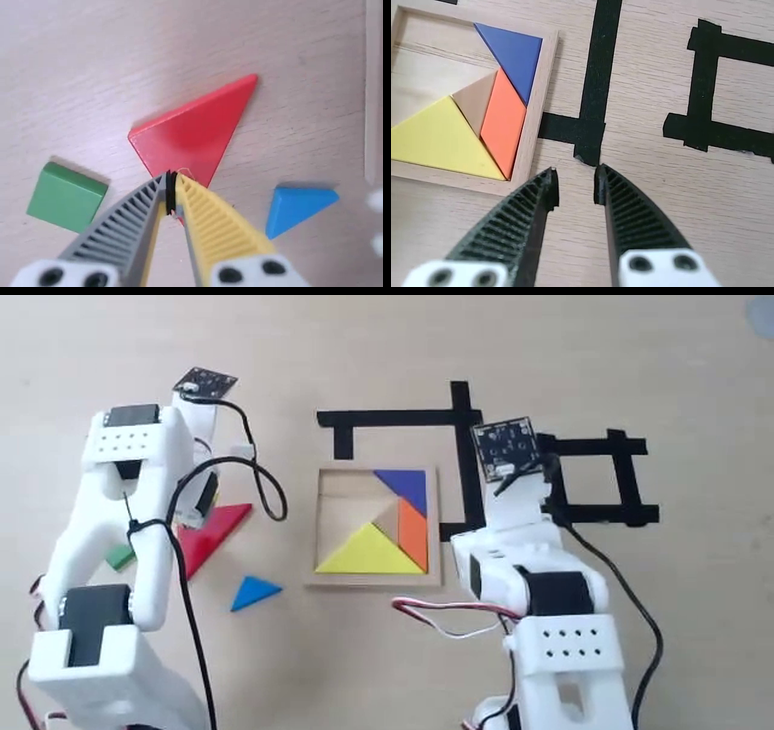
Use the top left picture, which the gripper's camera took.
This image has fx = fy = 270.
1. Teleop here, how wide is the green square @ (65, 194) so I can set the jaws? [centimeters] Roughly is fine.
3 centimeters
